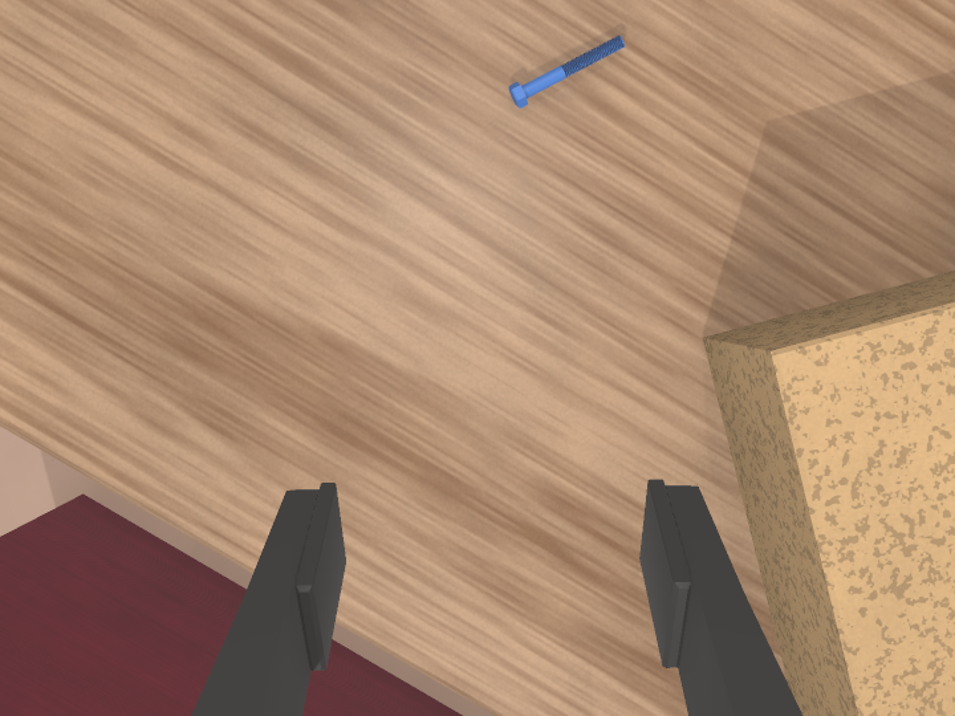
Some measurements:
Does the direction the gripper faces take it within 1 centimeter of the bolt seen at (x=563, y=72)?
no
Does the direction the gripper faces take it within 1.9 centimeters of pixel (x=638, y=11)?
no
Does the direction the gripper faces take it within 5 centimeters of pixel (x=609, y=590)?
no
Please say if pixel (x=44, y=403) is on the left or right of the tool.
left
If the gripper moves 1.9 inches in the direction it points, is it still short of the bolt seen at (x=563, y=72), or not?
yes
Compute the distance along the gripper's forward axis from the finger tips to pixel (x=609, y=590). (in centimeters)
7
